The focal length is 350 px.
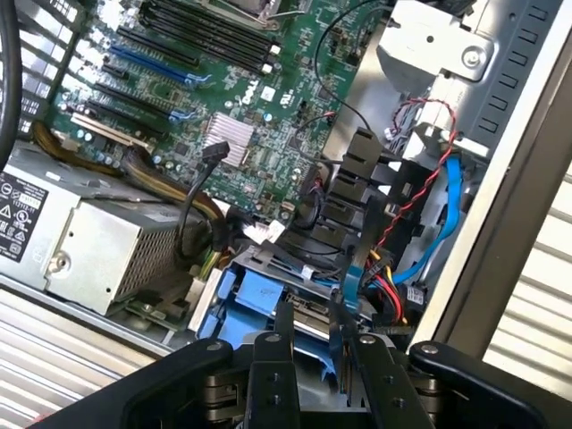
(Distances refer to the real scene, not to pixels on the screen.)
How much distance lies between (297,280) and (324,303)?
0.103 feet

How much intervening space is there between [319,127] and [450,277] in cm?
21.1

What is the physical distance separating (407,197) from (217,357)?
221mm

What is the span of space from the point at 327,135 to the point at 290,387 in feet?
1.027

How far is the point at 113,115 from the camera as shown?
14.42 inches

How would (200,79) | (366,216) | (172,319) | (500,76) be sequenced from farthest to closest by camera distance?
(200,79) → (500,76) → (172,319) → (366,216)

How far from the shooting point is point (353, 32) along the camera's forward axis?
360 millimetres

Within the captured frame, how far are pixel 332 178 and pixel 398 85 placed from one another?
10.9 cm

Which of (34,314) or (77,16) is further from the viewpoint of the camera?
(34,314)

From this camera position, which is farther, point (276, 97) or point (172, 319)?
point (276, 97)

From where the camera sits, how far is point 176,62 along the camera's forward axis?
36.6cm

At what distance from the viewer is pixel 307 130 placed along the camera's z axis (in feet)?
1.199

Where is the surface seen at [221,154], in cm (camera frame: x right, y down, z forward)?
(-5.6, -5.6, 30.6)

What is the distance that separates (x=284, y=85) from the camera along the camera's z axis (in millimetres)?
365

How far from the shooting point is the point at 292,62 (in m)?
0.364

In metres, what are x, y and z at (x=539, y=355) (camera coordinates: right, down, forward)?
(0.281, 0.152, 0.385)

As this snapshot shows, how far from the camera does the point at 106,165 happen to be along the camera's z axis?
0.367 meters

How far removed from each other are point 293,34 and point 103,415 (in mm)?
376

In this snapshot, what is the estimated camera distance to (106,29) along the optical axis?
370 millimetres

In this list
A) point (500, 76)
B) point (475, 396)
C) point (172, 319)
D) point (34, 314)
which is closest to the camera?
point (475, 396)

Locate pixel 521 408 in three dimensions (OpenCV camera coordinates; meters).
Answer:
(0.053, 0.043, 0.078)

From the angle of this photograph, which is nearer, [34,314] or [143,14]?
[143,14]

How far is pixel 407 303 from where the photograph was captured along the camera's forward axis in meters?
0.238
